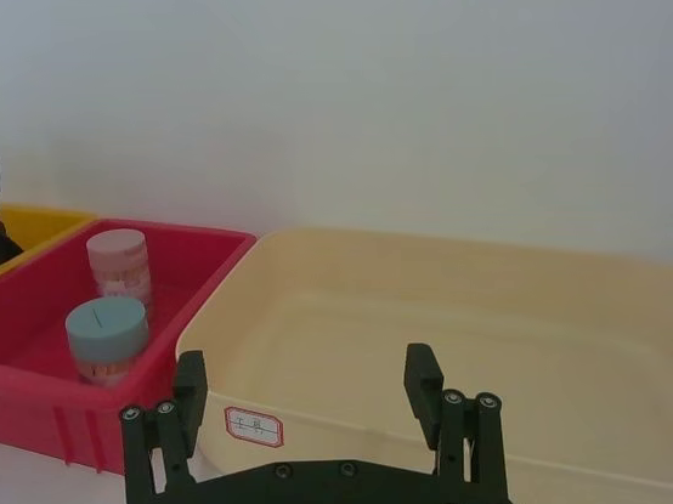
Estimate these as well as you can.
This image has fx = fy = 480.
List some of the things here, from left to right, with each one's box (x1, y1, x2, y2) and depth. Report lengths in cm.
- jar with blue lid: [66, 296, 149, 386]; 28.9 cm
- jar with pink lid: [86, 228, 152, 308]; 40.1 cm

